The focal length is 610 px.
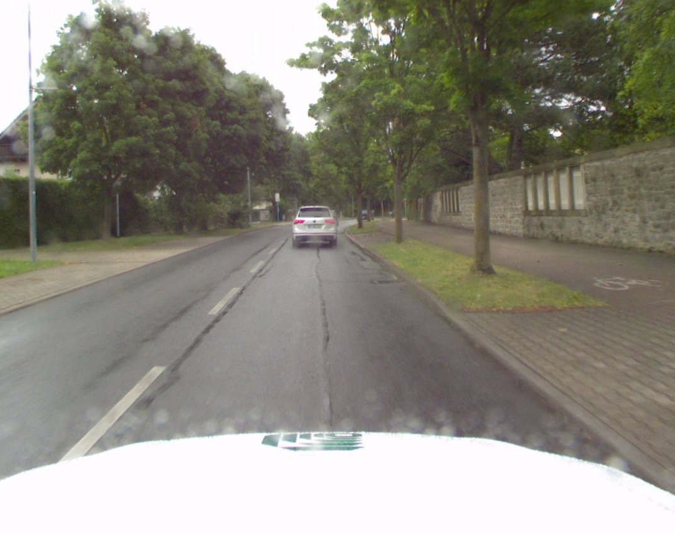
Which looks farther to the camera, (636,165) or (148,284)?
(636,165)

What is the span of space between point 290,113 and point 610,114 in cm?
3185

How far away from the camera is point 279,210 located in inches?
3051

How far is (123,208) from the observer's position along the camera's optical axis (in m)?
37.3

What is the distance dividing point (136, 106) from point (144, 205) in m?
17.5

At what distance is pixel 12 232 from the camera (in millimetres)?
24623

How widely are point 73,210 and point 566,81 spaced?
2362 cm

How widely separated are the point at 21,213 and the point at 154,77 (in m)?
8.09

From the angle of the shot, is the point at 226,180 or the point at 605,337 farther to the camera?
the point at 226,180

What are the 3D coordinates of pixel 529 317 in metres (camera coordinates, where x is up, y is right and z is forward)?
(-0.60, 2.41, 8.09)

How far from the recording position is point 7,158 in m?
45.2

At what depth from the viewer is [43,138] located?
907 inches

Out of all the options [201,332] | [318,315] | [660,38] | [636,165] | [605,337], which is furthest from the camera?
[636,165]

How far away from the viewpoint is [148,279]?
13.6 metres

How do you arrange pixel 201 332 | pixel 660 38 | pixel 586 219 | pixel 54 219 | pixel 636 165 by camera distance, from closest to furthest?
pixel 201 332
pixel 660 38
pixel 636 165
pixel 586 219
pixel 54 219

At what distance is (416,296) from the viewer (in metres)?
11.1

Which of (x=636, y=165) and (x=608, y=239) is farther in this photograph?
(x=608, y=239)

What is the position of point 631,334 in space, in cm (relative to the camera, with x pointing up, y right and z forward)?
(-65, 303, 668)

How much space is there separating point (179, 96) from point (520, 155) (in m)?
17.3

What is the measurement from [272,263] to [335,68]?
25.2ft

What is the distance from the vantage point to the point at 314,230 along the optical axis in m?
23.8

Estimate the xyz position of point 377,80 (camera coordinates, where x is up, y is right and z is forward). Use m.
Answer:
(6.03, 1.27, 19.64)

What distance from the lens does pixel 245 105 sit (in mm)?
34867
